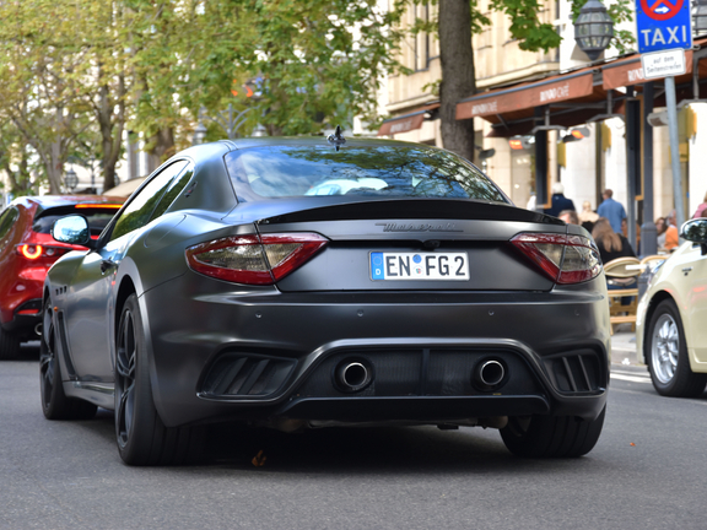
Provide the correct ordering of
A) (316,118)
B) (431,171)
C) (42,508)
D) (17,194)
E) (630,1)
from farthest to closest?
(17,194)
(316,118)
(630,1)
(431,171)
(42,508)

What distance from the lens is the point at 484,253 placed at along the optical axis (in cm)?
543

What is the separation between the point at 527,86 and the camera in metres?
19.2

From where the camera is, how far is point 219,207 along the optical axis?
5629mm

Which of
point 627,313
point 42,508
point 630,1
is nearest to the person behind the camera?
point 42,508

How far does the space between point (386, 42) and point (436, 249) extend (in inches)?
774

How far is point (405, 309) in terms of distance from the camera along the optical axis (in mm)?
5238

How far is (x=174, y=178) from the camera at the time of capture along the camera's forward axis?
6.45 m

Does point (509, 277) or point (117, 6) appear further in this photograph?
point (117, 6)

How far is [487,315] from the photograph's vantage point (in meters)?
5.34

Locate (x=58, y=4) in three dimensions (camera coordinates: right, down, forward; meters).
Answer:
(-6.85, -6.05, 31.86)

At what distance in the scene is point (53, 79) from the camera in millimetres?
43719

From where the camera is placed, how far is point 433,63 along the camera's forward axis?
133 ft

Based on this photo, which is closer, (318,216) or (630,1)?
(318,216)

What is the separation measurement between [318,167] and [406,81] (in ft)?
122

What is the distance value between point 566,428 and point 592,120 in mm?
16511

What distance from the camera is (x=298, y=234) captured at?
523 centimetres

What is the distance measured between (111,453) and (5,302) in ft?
22.3

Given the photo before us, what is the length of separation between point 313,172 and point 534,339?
1234 mm

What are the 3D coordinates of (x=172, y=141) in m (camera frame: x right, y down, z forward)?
(-4.78, -3.26, 36.25)

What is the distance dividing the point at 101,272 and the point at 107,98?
3441cm

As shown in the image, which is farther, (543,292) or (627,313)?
(627,313)

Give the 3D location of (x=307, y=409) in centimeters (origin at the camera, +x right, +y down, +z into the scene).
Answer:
(-18, 55, 527)
